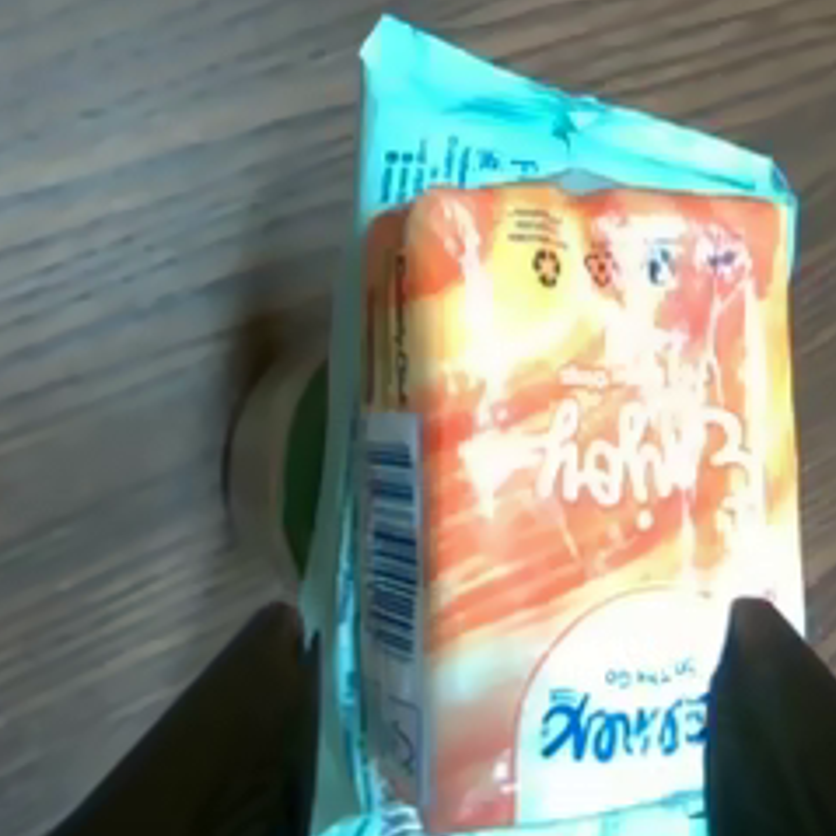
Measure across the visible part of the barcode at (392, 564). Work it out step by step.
Actual size ≈ 2.6 cm
Edge pixels: (390, 438), (395, 651)
Apparent size = √((395 − 390)² + (651 − 438)²) = 213 px
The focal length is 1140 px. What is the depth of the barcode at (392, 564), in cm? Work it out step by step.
Distance = focal length × actual size ÷ apparent size = 1140 × 2.6 ÷ 213 = 13.9 cm
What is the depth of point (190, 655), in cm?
24.1
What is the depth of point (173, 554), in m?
0.24
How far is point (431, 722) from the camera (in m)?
0.13
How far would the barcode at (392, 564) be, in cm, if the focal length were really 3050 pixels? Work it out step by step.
Distance = focal length × actual size ÷ apparent size = 3050 × 2.6 ÷ 213 = 37.2 cm
